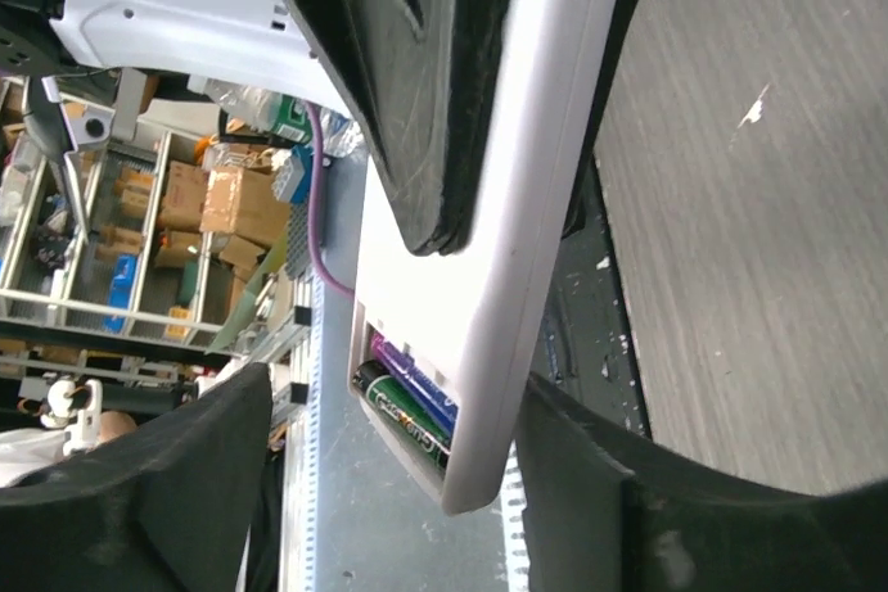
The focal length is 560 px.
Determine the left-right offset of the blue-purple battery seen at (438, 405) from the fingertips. 0.011 metres right.
